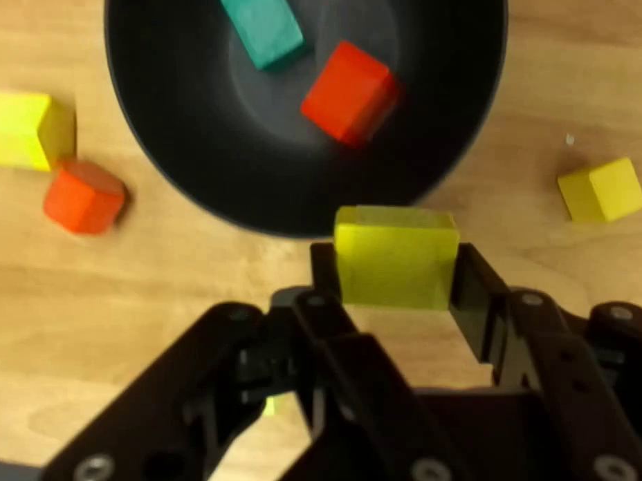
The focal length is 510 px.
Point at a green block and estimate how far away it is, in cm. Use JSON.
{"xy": [263, 24], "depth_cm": 23.5}
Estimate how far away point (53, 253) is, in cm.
32.2
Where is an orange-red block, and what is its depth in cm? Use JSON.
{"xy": [81, 198], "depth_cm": 27.2}
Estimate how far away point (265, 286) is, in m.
0.312
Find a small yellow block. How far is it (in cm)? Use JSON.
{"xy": [615, 189], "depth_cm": 25.7}
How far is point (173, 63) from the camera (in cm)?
25.6
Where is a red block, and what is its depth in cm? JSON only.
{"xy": [351, 95], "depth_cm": 23.9}
